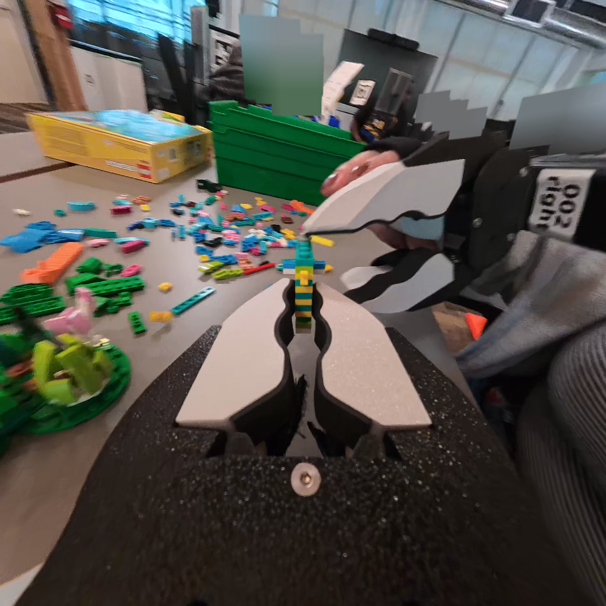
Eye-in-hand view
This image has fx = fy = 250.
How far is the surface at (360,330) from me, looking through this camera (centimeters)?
The camera is 9.4 centimeters from the surface at (360,330).

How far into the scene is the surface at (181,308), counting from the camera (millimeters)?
Roughly 228 millimeters from the viewpoint.

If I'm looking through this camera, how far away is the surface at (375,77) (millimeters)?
I'd estimate 4521 millimeters.

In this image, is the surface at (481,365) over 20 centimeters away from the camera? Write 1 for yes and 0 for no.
1

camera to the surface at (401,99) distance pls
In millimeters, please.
I'd say 2354 millimeters.

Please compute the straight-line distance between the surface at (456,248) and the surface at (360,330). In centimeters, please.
I'd say 11.1 centimeters.

